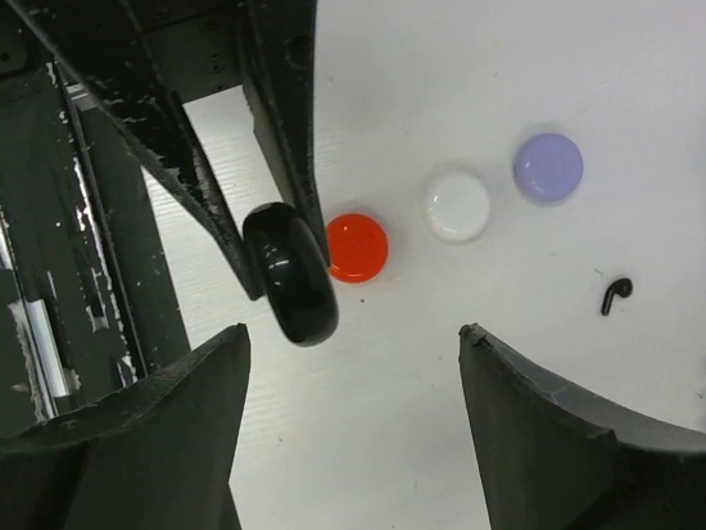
sensor-to-pixel [247, 357] distance	146 mm.
pixel [230, 460] depth	124 mm.
dist pixel [247, 357] to pixel [365, 294]	222 mm.
depth to pixel [53, 135]	353 mm.
3D distance between pixel [230, 460] and pixel [434, 347]	258 mm.
pixel [455, 135] distance to camera	369 mm.
